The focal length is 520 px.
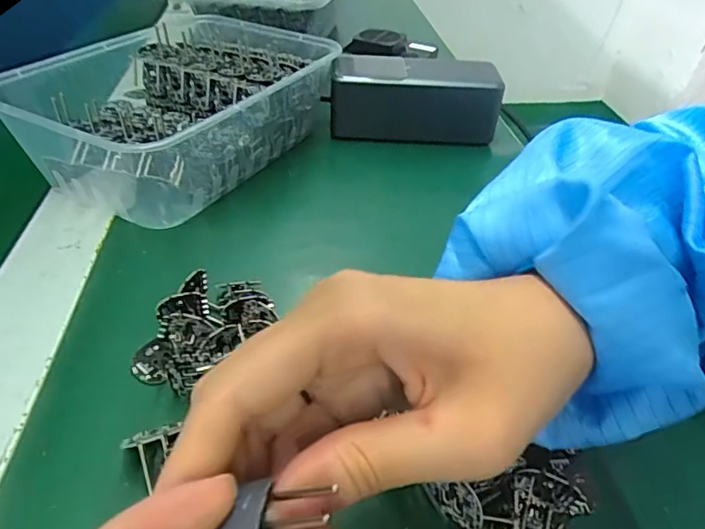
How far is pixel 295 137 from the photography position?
1.320ft

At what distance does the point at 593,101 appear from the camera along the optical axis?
7.126 feet

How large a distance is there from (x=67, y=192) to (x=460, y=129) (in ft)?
0.935

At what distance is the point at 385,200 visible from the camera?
1.378 ft

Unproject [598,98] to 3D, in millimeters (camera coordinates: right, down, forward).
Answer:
(1027, -692, 2185)

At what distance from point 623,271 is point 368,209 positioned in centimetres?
28.5

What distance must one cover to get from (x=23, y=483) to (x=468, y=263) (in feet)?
0.600

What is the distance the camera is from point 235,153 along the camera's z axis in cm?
33.6

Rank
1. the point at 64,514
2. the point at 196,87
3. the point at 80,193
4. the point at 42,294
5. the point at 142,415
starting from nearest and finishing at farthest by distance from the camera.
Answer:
the point at 64,514, the point at 142,415, the point at 42,294, the point at 80,193, the point at 196,87

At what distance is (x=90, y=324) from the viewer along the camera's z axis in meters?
0.248

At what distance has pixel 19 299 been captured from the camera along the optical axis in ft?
0.885

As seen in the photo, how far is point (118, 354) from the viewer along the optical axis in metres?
0.236

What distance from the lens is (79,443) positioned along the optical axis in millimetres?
203

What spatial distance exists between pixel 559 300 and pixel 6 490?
0.202 m

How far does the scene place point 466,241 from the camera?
19.5 cm

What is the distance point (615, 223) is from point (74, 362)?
0.736ft

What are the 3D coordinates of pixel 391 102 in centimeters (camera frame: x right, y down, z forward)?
(3.0, -12.3, 39.7)

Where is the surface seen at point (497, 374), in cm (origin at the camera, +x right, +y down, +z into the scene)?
(3.6, 2.8, 13.0)

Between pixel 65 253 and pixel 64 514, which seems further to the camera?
pixel 65 253

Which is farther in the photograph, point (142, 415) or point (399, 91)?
point (399, 91)

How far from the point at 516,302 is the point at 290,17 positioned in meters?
0.463

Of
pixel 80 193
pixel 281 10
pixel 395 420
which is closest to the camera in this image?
pixel 395 420

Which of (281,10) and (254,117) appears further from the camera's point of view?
(281,10)
